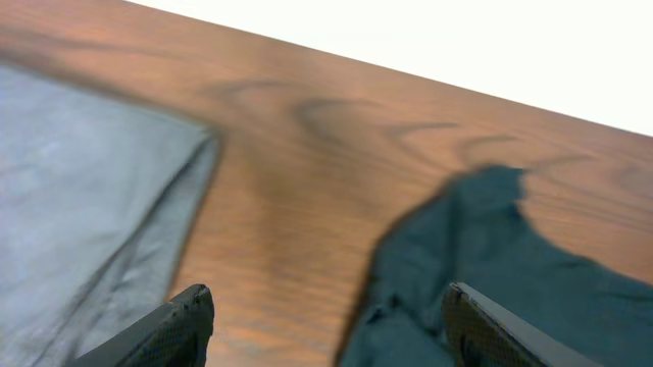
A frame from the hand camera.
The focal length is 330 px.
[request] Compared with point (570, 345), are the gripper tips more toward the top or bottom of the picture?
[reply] top
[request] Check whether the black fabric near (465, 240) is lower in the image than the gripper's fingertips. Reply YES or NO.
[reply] NO
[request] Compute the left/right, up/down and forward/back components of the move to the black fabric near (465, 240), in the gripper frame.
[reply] right 14.1 cm / down 13.1 cm / forward 21.2 cm
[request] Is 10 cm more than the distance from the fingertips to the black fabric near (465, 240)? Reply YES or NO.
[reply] NO
